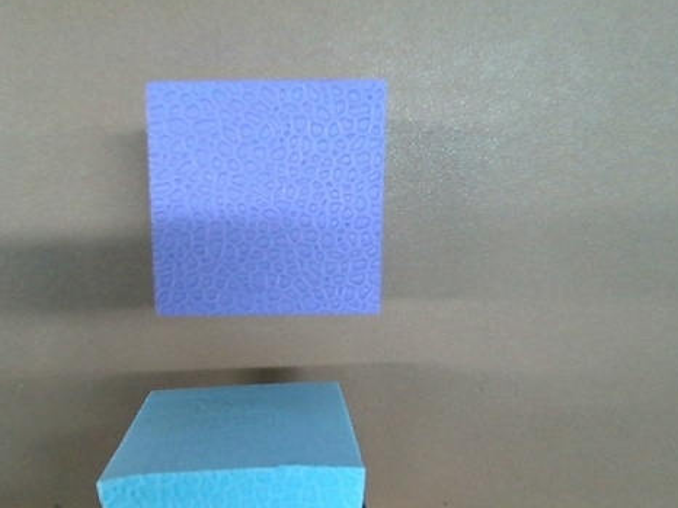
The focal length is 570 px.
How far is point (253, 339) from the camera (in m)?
0.205
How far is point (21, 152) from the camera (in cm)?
19.1
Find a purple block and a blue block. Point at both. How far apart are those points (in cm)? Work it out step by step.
Purple block: at (266, 198), depth ~ 13.3 cm
Blue block: at (237, 501), depth ~ 12.9 cm
Offset in the image plane ~ 7.1 cm
Depth offset = 13.3 - 12.9 = 0.4 cm
Straight-line distance = sqrt(offset in the image plane**2 + depth offset**2) = sqrt(7.1**2 + 0.4**2) = 7.1 cm
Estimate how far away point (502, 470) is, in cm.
21.6
